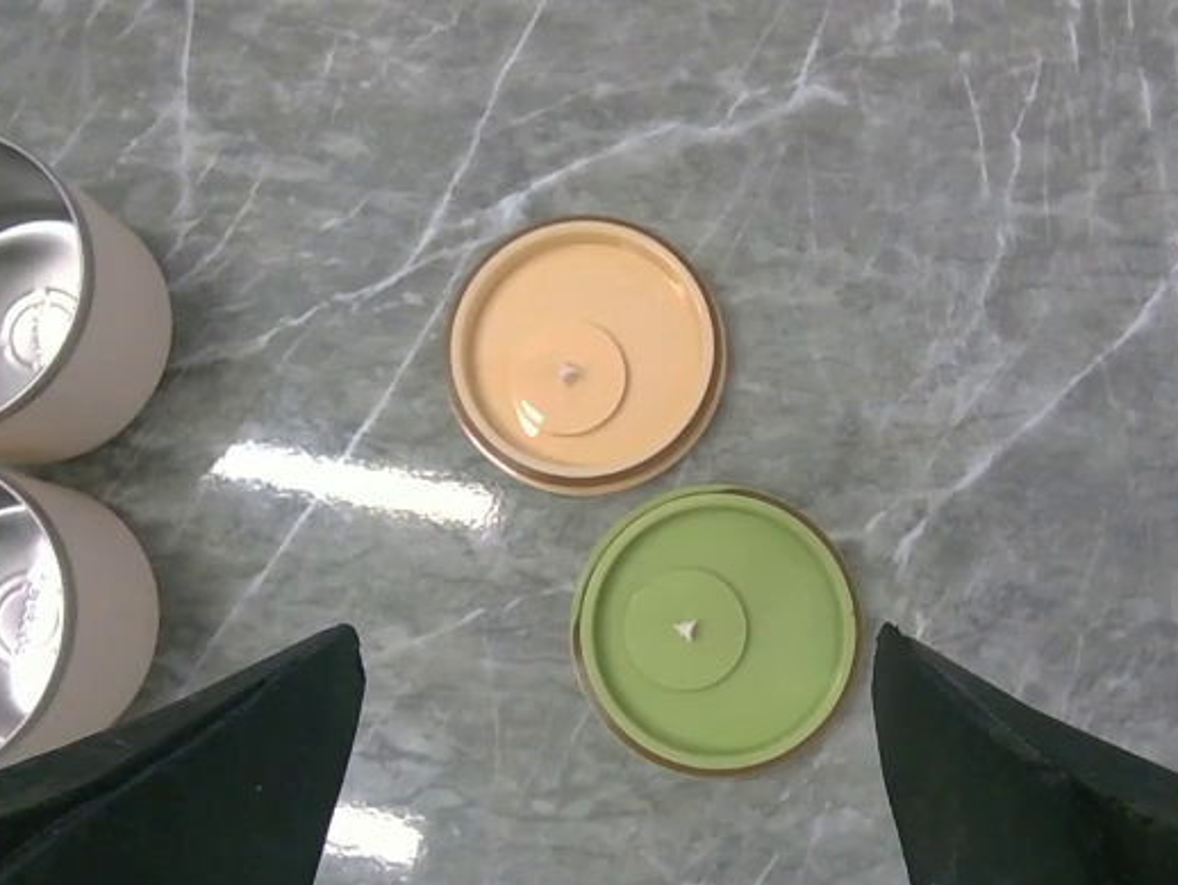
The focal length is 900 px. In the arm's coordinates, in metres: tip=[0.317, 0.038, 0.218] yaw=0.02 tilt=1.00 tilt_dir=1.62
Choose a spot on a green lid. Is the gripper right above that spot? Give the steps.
Green lid: pixel (712, 631)
Where the gripper would land: (656, 651)
Offset right in the image ≈ 0.021 m
Offset up in the image ≈ 0.008 m
Image right, in the arm's axes = (cos(yaw), sin(yaw)) = (cos(0.02), sin(0.02)) = (1.000, 0.020)
Image up, in the arm's axes = (-sin(yaw), cos(yaw)) = (-0.020, 1.000)
Move = offset right × image right + offset up × image up = 0.021 × (1.000, 0.020) + 0.008 × (-0.020, 1.000) = (0.021, 0.008) m
Target = tip + move = (0.317, 0.038) + (0.021, 0.008) = (0.338, 0.046) m
Length of the move = √(0.021² + 0.008²) = 0.022 m
Lined up (within 0.02 m)? 0.022 ≥ 0.02, so no
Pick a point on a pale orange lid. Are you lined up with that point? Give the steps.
Pale orange lid: pixel (585, 353)
Where the gripper would land: (656, 651)
Offset right in the image ≈ -0.028 m
Offset up in the image ≈ 0.119 m
Image right, in the arm's axes = (cos(yaw), sin(yaw)) = (cos(0.02), sin(0.02)) = (1.000, 0.020)
Image up, in the arm's axes = (-sin(yaw), cos(yaw)) = (-0.020, 1.000)
Move = offset right × image right + offset up × image up = -0.028 × (1.000, 0.020) + 0.119 × (-0.020, 1.000) = (-0.030, 0.118) m
Target = tip + move = (0.317, 0.038) + (-0.030, 0.118) = (0.287, 0.156) m
Length of the move = √((-0.030)² + 0.118²) = 0.122 m
Lined up (within 0.02 m)? 0.122 ≥ 0.02, so no
